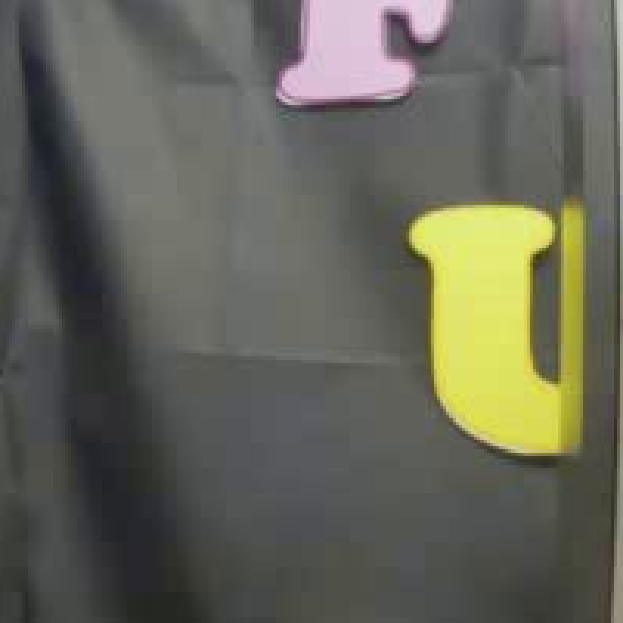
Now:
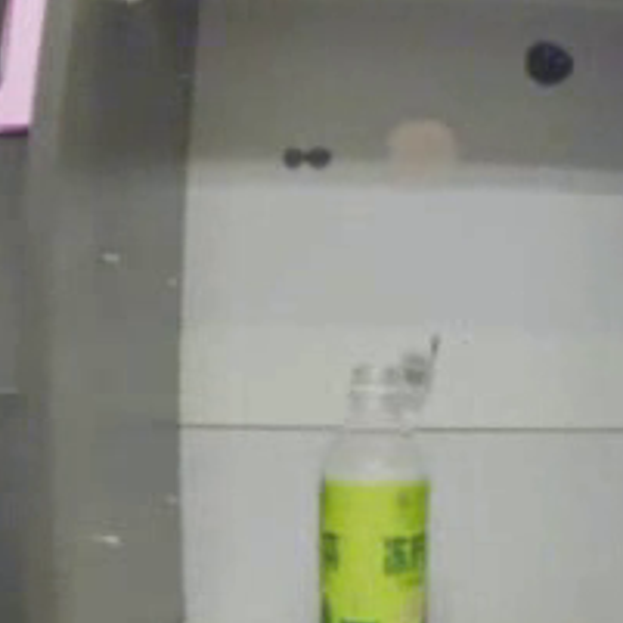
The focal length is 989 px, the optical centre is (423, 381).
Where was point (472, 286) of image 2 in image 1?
out of view
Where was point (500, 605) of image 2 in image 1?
out of view
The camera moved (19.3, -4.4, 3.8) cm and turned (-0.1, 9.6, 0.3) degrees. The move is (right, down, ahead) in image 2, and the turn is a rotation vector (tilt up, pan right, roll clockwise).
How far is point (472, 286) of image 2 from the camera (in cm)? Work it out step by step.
In image 1: out of view, so can't triangulate
Depth ≈ 77.8 cm
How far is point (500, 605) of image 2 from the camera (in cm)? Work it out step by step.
In image 1: out of view, so can't triangulate
Depth ≈ 78.1 cm
